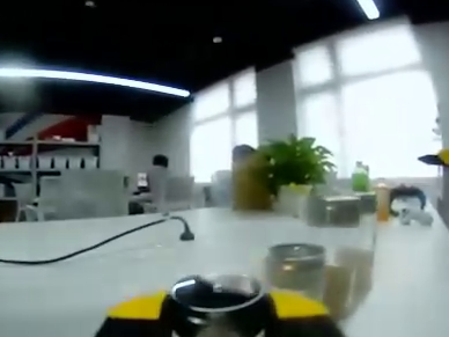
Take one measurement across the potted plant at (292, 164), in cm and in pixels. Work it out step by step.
True size: about 31.7 cm
Edges: (271, 191), (314, 139)
Apparent size = sqrt((314 - 271)^2 + (191 - 139)^2) = 67 px
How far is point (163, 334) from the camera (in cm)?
8.2
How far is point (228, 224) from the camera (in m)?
0.818
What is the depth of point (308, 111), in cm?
273.6
